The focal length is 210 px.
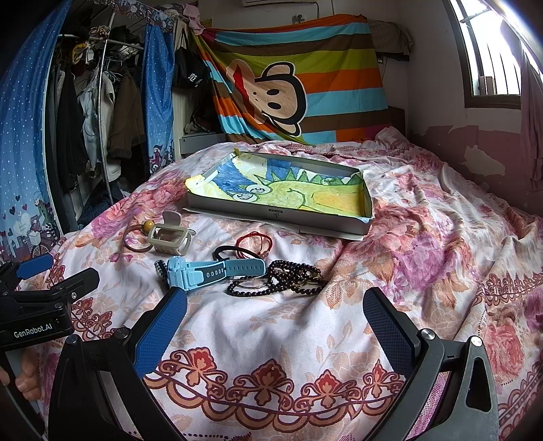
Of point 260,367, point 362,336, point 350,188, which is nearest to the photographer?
point 260,367

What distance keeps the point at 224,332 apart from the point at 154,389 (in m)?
0.070

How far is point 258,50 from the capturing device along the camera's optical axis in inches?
47.63

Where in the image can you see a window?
(492, 51)

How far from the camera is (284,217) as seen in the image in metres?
0.346

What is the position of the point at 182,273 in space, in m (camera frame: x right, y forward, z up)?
(-0.091, 0.193, -0.045)

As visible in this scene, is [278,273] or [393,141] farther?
[393,141]

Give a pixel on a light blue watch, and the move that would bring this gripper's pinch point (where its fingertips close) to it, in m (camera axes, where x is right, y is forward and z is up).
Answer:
(210, 271), offset (-0.068, 0.087, -0.010)

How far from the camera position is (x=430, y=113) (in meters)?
1.085

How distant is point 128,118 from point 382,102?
6.046 feet

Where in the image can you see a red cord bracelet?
[255,243]

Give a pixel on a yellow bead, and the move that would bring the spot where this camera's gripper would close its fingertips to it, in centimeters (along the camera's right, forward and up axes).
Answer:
(149, 226), offset (-19.1, 15.1, 4.0)

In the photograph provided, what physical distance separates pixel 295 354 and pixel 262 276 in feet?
0.402

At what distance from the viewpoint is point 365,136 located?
1.469m

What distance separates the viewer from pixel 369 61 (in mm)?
1221

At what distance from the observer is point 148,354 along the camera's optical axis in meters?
0.061

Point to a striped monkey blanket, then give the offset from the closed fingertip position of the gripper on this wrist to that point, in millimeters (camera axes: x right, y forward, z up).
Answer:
[299, 78], offset (211, 1223, 1249)

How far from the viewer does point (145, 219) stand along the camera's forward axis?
33.7 cm

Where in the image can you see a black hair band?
[226, 253]

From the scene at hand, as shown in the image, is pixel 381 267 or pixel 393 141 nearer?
pixel 381 267

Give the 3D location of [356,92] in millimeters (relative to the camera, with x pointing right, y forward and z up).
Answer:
(704, 1370, 1148)

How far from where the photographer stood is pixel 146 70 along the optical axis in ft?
2.568

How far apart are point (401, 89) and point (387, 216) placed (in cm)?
186.7
